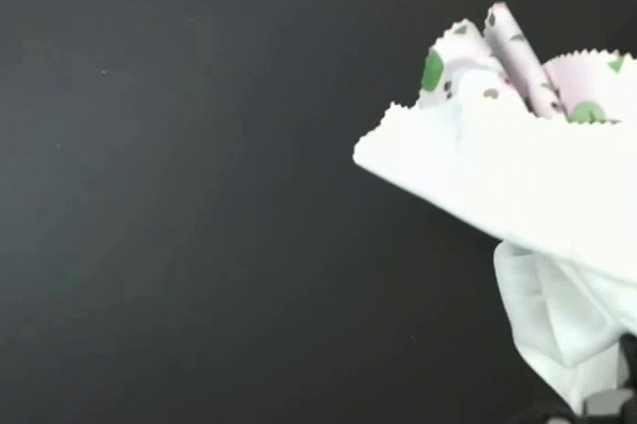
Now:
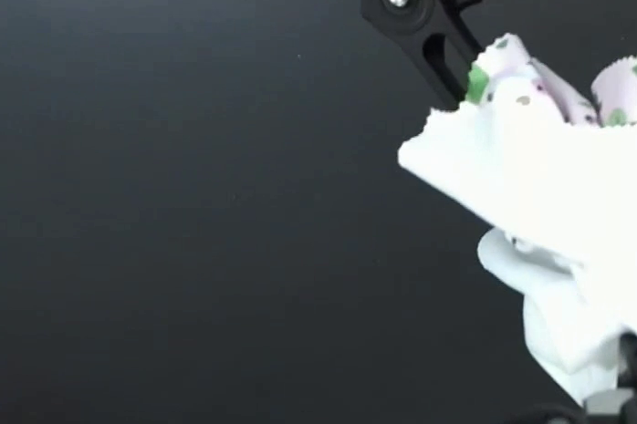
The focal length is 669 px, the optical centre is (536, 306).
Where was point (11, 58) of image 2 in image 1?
[67, 289]
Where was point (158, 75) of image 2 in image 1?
[261, 226]
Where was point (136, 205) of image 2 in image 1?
[293, 399]
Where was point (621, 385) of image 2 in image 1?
moved
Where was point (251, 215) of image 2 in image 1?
[440, 348]
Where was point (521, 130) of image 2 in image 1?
moved
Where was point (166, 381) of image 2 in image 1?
out of view
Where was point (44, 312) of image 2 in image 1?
out of view
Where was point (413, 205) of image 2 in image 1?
out of view
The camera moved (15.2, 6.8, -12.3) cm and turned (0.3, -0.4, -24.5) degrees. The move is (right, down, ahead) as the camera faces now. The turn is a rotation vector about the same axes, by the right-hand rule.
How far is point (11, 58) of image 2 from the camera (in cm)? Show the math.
In image 1: (67, 289)
Lens distortion: small
Corrected for the turn = (67, 289) rotated by (-0.3, 0.4, 24.5) degrees = (122, 102)
Disparity in x = 122 - 11 = 111 px
Pixels from centre = 122 - 536 = -414 px
Depth = (focal length * move right - pixels from centre * move ahead) / disparity = (669 * 15.2 - (-414) * (-12.3)) / 111 = (10168.8 - 5092.2) / 111 = 5076.6 / 111 = 45.7 cm
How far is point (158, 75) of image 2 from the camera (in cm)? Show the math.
In image 1: (261, 226)
Lens distortion: small
Corrected for the turn = (261, 226) rotated by (-0.3, 0.4, 24.5) degrees = (324, 124)
Disparity in x = 324 - 158 = 166 px
Pixels from centre = 324 - 536 = -212 px
Depth = (focal length * move right - pixels from centre * move ahead) / disparity = (669 * 15.2 - (-212) * (-12.3)) / 166 = (10168.8 - 2607.6) / 166 = 7561.2 / 166 = 45.5 cm
